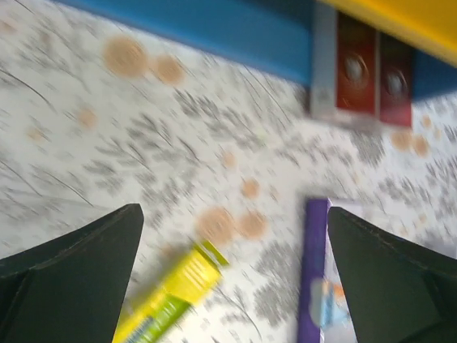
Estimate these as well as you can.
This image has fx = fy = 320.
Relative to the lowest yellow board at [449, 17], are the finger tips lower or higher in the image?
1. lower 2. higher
1.

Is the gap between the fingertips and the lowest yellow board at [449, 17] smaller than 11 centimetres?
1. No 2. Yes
1.

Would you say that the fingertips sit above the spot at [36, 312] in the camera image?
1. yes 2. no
1.

